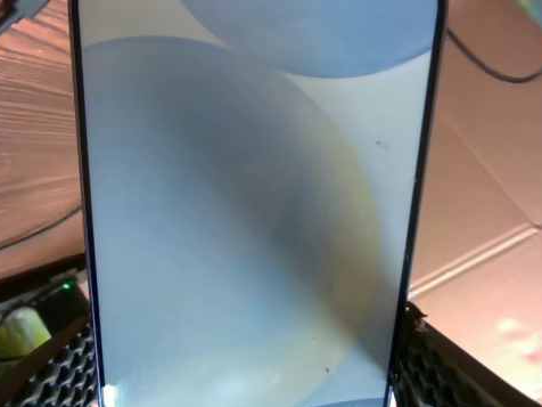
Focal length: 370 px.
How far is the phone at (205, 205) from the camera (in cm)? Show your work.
Real span ~ 7.2 cm
Opposite edges: (85, 205), (419, 205)
Span in pixels = 419 - 85 = 334 px
Distance from the camera = focal length * real span / span in pixels = 370 * 7.2 / 334 = 8.0 cm
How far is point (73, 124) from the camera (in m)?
0.262
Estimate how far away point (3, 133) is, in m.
0.225
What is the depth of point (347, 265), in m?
0.082
